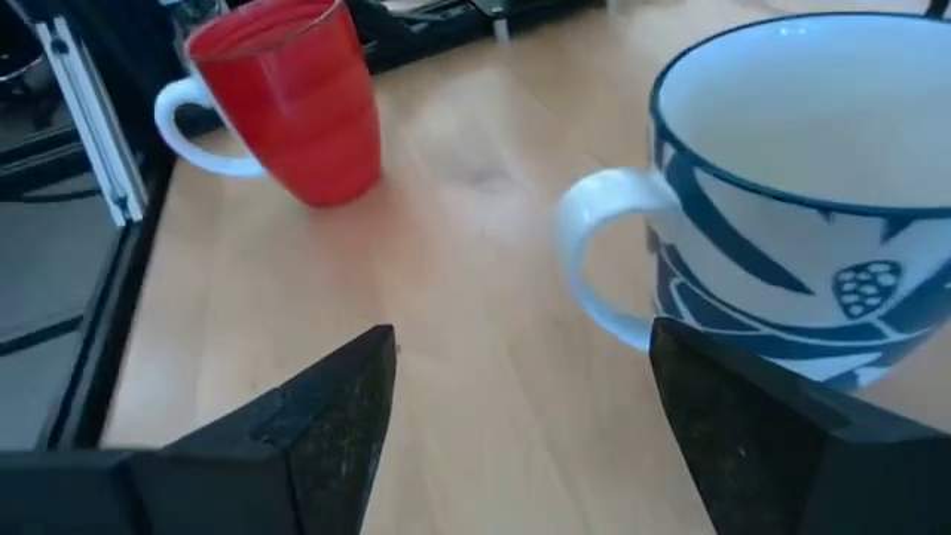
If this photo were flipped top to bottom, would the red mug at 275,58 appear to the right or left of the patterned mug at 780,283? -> left
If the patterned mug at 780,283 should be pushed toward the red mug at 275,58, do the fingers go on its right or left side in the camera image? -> right
